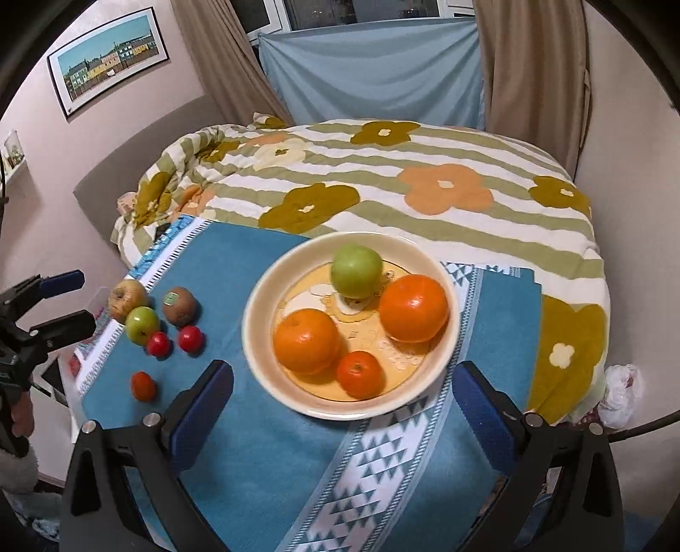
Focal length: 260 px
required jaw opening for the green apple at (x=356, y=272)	4.6 cm
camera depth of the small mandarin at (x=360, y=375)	19.0 cm
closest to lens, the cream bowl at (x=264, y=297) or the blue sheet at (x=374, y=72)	The cream bowl
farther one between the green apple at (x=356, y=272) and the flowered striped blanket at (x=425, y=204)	The flowered striped blanket
